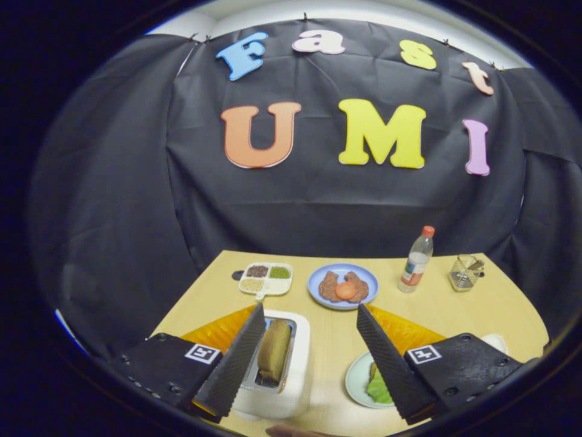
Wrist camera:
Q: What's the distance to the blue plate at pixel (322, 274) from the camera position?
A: About 58.3 cm.
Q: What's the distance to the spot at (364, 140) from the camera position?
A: About 65.8 cm.
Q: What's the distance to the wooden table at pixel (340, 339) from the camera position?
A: About 35.1 cm.
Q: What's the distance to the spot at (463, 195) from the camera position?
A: About 62.7 cm.
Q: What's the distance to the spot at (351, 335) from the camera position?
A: About 36.0 cm.
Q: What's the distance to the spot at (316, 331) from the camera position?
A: About 38.7 cm.
